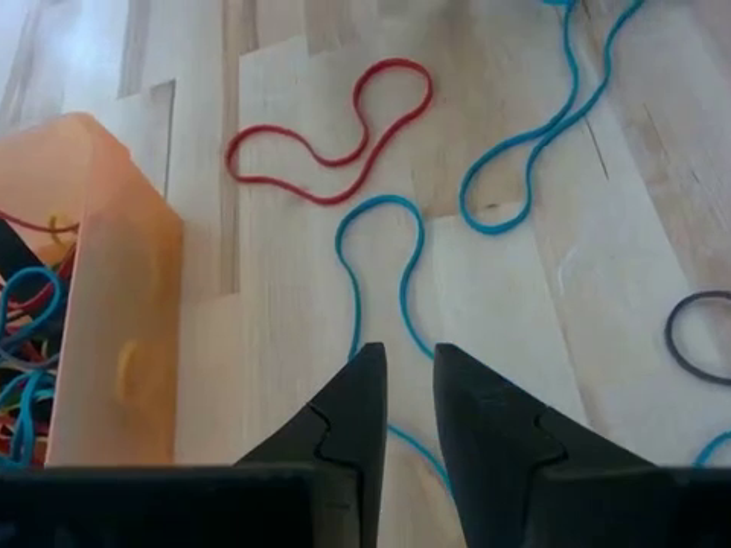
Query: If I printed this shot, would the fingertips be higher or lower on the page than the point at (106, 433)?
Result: The fingertips are higher in the shot.
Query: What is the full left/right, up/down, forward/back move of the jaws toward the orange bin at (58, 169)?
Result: 0.153 m to the left, 0.025 m up and 0.134 m forward to get there.
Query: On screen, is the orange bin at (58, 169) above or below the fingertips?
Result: In the frame, the orange bin at (58, 169) is above the fingertips.
